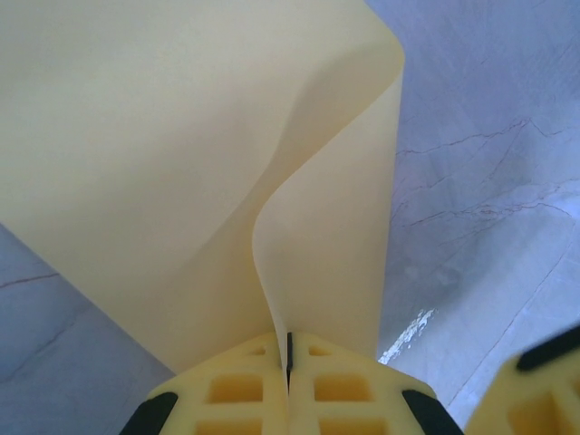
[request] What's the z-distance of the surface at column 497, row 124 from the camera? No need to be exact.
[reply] around 14 centimetres
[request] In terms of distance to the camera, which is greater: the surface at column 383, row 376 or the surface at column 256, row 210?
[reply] the surface at column 256, row 210
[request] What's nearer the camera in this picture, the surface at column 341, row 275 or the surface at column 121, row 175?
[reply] the surface at column 121, row 175
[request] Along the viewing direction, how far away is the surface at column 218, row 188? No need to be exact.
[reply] around 8 centimetres
